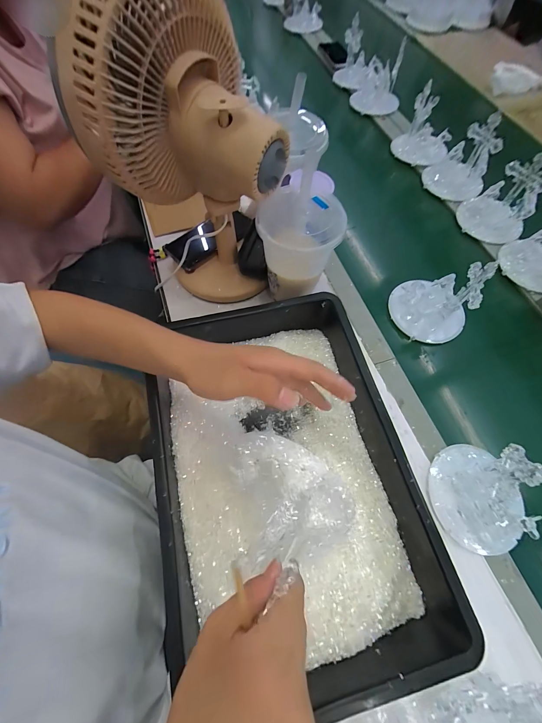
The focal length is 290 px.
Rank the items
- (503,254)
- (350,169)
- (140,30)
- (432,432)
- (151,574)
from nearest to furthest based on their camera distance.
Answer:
(140,30) < (151,574) < (432,432) < (503,254) < (350,169)

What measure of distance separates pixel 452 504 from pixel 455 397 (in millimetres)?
584

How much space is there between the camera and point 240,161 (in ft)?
0.98

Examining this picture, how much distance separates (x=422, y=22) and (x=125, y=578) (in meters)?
1.63

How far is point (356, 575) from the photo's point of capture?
0.32m

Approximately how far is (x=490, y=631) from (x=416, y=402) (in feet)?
0.90

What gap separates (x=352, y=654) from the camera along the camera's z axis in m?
0.28

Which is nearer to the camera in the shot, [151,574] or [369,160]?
[151,574]

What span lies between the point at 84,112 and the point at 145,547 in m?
0.45

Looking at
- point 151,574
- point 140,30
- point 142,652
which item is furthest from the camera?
point 151,574

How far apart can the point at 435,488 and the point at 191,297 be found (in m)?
0.47

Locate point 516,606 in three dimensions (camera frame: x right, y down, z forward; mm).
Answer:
(295, 294, 345)

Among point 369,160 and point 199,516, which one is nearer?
point 199,516

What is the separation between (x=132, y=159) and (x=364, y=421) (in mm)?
424

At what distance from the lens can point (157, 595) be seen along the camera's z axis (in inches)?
12.39

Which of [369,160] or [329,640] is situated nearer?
[329,640]

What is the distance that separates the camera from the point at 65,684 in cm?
19.0

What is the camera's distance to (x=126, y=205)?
2.265ft

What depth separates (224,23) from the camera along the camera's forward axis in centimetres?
30.0

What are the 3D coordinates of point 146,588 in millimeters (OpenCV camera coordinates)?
(-128, 234, 296)

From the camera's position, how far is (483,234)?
1.925ft

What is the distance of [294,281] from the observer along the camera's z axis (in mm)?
428

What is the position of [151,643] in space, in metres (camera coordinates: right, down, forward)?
(-0.119, 0.281, 0.287)
